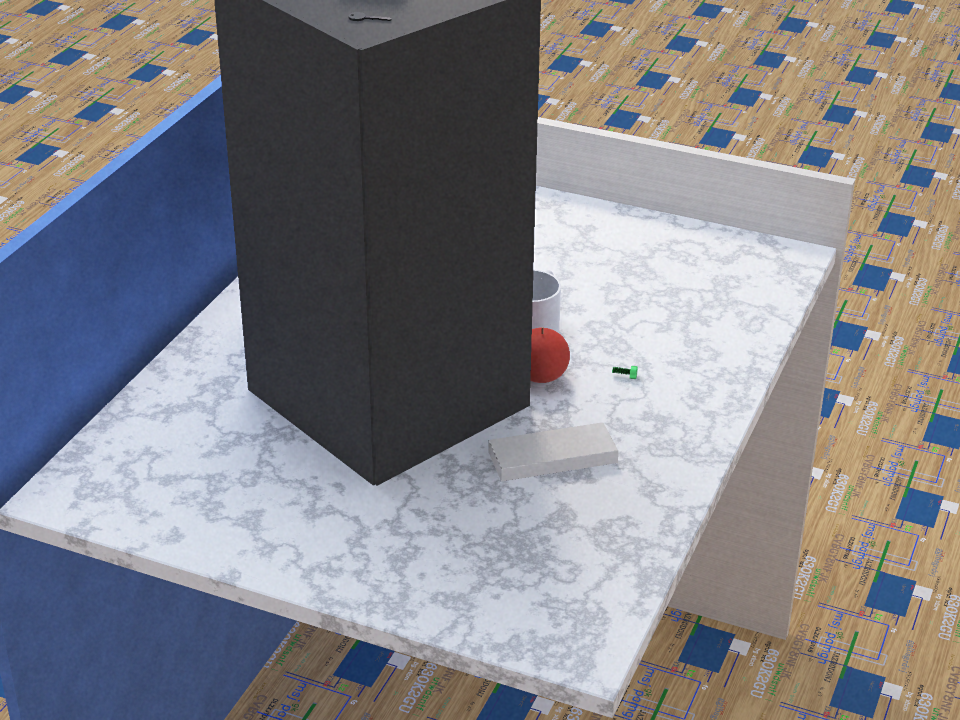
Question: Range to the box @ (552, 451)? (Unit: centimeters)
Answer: Roughly 227 cm from the viewpoint.

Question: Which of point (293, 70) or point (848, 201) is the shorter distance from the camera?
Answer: Should be point (293, 70).

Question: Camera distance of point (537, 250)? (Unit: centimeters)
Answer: Point (537, 250) sits about 273 cm away.

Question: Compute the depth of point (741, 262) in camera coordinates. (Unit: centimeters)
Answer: 271 cm from the camera.

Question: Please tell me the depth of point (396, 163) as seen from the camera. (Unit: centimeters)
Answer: The camera is 201 cm from point (396, 163).

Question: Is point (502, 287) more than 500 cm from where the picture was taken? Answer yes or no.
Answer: No.

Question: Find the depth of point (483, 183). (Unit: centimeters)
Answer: About 213 cm.

